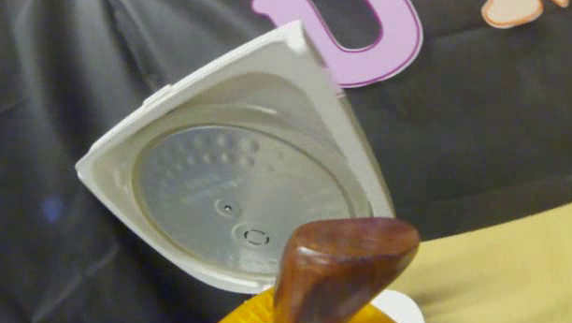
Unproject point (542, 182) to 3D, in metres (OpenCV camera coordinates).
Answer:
(0.514, 0.047, 0.439)

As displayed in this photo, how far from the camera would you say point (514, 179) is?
470mm

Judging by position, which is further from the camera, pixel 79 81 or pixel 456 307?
pixel 79 81

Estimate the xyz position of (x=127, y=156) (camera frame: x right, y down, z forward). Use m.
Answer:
(-0.124, -0.004, 0.212)

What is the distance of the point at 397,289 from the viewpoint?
405 millimetres

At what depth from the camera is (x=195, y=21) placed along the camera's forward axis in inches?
22.12

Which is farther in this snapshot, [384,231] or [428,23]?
[428,23]

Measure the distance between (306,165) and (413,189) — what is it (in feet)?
1.552

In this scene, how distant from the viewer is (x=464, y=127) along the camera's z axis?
47.9 centimetres

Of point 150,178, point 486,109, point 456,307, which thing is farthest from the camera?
point 486,109

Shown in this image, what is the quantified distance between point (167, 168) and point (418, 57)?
1.476ft

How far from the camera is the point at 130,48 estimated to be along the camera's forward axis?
596 millimetres

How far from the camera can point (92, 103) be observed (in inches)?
22.51

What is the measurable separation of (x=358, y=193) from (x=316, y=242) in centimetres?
11.9

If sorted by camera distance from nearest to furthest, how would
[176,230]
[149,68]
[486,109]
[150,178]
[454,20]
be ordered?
[150,178] < [176,230] < [454,20] < [486,109] < [149,68]

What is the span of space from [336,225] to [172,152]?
15.6 cm

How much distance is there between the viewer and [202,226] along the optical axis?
0.808 ft

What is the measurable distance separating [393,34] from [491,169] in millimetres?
347

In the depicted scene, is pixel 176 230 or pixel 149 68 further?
pixel 149 68

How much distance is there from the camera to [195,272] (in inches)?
11.82

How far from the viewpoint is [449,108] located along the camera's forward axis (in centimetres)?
47.6

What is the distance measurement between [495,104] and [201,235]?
0.518m

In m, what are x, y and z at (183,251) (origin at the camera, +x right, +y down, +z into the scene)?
(-0.106, 0.104, 0.283)
